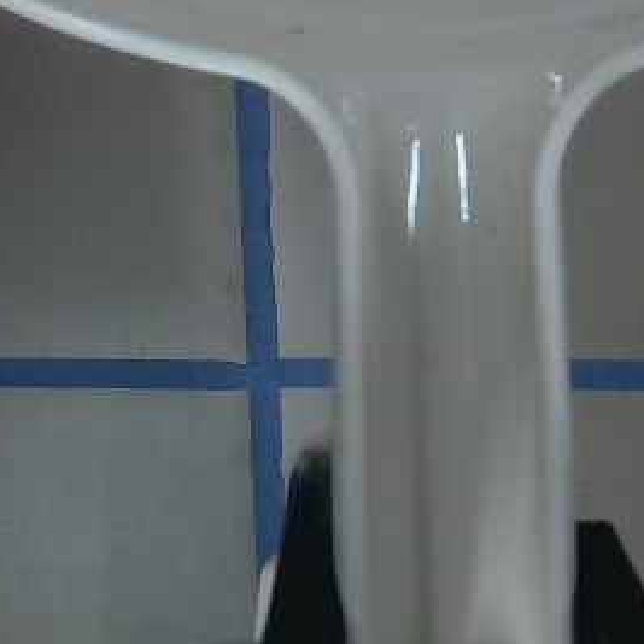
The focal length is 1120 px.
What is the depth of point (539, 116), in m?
0.153
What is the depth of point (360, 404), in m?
0.146
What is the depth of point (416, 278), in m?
0.150
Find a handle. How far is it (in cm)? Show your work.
Position in the image: (454, 536)
Edges: (339, 423), (568, 419)
Size in pixels = sqrt((568 - 339)^2 + (423 - 419)^2) = 229 px
Physical size ≈ 2.9 cm
Distance from the camera = focal length * physical size / size in pixels = 1120 * 2.9 / 229 = 14.2 cm
